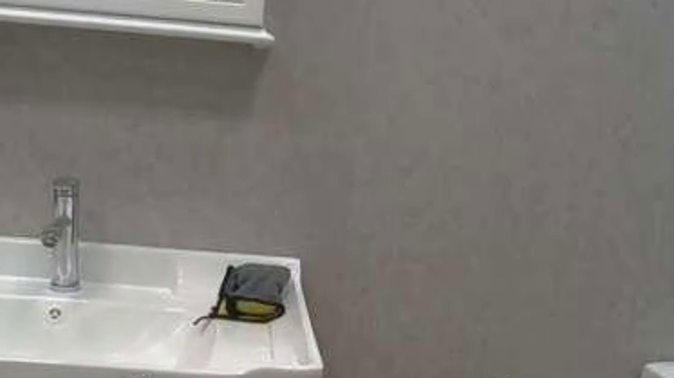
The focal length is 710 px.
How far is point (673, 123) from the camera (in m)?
1.25
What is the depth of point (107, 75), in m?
1.21
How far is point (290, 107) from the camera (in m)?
1.23
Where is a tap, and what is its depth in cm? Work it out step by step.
Position in the image: (62, 234)
Edge pixels: (59, 178), (62, 292)
Size in pixels = sqrt((62 - 59)^2 + (292 - 178)^2) = 114 px
True size: about 19.9 cm
Depth = focal length * true size / size in pixels = 710 * 19.9 / 114 = 123.9 cm
